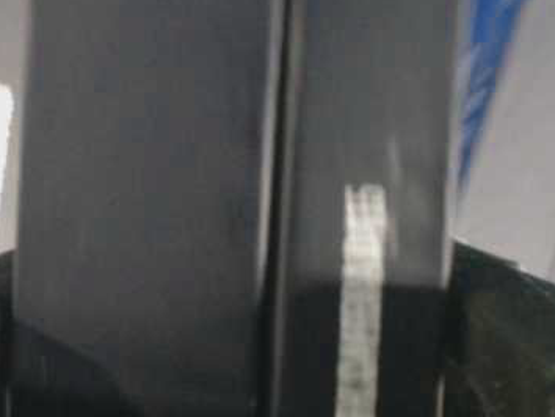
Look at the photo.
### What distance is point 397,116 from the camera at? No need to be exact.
0.12 metres

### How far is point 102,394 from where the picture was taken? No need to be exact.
0.12 metres

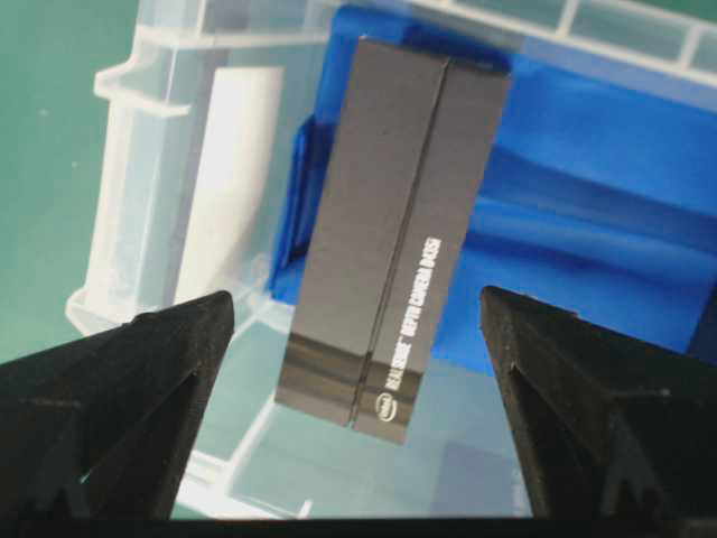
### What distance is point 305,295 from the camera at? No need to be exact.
0.27 metres

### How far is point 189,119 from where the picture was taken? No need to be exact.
0.23 metres

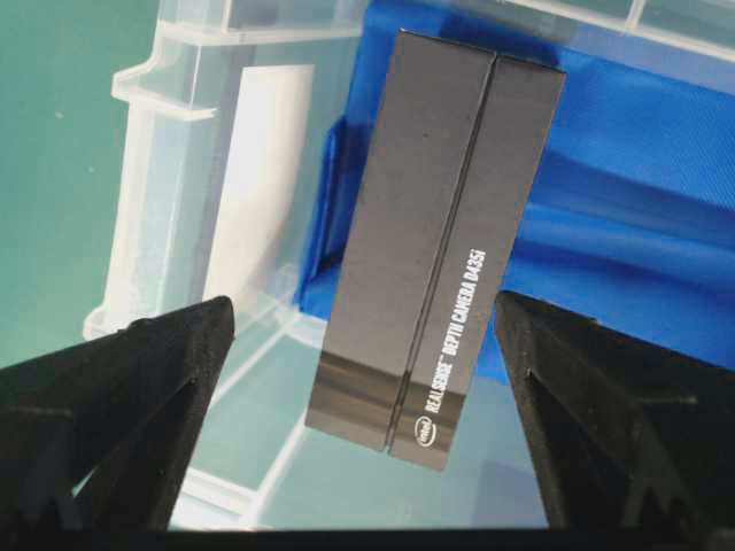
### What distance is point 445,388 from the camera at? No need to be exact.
0.25 metres

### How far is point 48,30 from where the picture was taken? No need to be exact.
0.38 metres

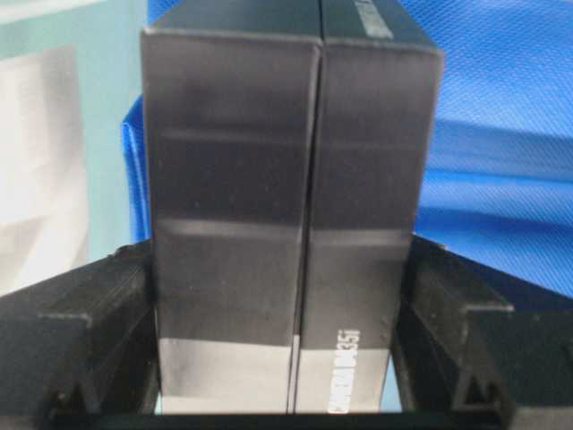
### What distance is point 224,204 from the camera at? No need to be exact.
0.11 metres

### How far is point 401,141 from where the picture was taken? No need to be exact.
0.11 metres

